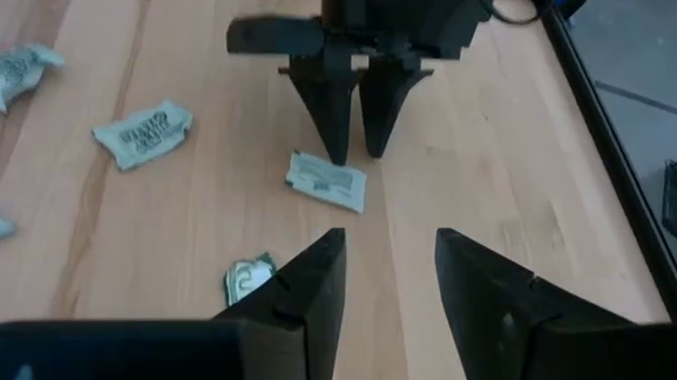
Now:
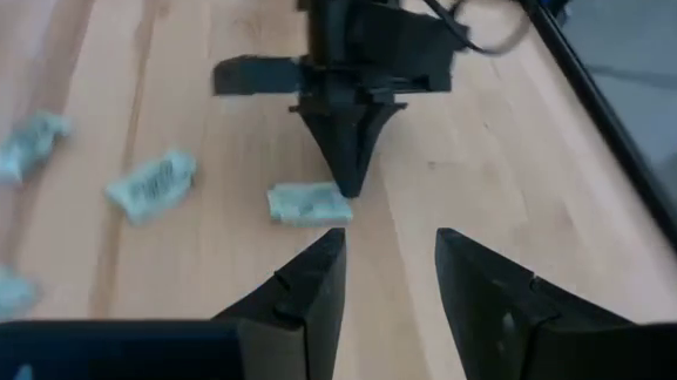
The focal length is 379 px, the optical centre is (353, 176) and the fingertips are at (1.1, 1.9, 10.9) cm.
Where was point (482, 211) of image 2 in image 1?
[472, 203]
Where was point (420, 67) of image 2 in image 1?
[442, 37]
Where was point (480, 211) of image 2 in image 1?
[470, 203]
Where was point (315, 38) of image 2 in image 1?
out of view
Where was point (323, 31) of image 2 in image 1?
out of view
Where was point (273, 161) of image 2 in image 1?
[271, 125]
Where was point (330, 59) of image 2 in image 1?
[347, 22]
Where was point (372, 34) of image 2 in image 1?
out of view
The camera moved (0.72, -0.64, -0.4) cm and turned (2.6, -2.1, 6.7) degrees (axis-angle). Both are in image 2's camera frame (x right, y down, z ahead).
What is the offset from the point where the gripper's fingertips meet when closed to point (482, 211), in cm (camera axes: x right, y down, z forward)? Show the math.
Match in image 1: (472, 203)
Lens distortion: small
With the camera's turn undone = (472, 203) rotated by (-2.6, 2.1, -6.7) degrees = (491, 206)
Disparity in x = 491 − 482 = 9 px, too small to triangulate
Depth ≈ 33.2 cm
Right of the camera = (x − centre x) × depth ÷ focal length = (482 − 353) × 33.2 ÷ 379 = 11.3 cm
Down from the camera = (y − centre y) × depth ÷ focal length = (211 − 176) × 33.2 ÷ 379 = 3.1 cm
From the fingertips = (right, down, depth) − fingertips = (11.3, 3.1, 33.2) − (1.1, 1.9, 10.9) = (10.2, 1.2, 22.3) cm
Between the fingers? no
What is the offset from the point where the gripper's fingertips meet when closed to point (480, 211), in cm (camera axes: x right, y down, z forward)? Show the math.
Match in image 1: (470, 203)
Lens distortion: small
With the camera's turn undone = (470, 203) rotated by (-2.6, 2.1, -6.7) degrees = (489, 206)
Disparity in x = 489 − 480 = 9 px, too small to triangulate
Depth ≈ 33.1 cm
Right of the camera = (x − centre x) × depth ÷ focal length = (480 − 353) × 33.1 ÷ 379 = 11.1 cm
Down from the camera = (y − centre y) × depth ÷ focal length = (211 − 176) × 33.1 ÷ 379 = 3.1 cm
From the fingertips = (right, down, depth) − fingertips = (11.1, 3.1, 33.1) − (1.1, 1.9, 10.9) = (10.0, 1.2, 22.2) cm
Between the fingers? no
